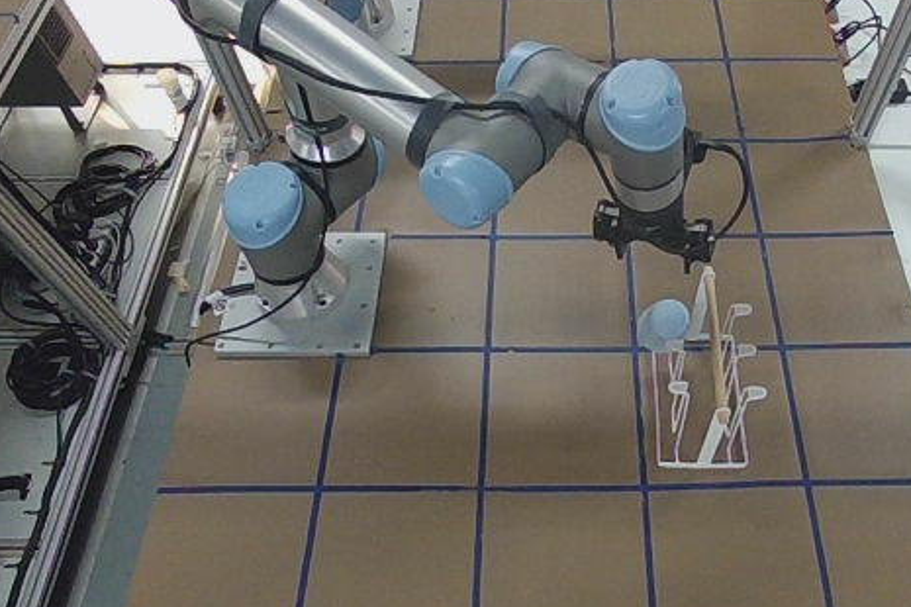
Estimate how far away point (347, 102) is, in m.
0.673
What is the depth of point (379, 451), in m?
1.094
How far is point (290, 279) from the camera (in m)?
1.112
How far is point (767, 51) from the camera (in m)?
1.558
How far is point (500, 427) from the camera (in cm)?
111.2
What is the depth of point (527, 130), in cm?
67.1
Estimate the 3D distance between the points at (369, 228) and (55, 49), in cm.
158.2
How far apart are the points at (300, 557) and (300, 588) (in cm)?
4.2
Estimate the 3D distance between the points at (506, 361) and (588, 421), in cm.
17.3
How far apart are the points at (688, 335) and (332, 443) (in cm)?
55.7
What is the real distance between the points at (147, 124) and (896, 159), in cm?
229.6
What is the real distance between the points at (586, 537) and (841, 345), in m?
0.530
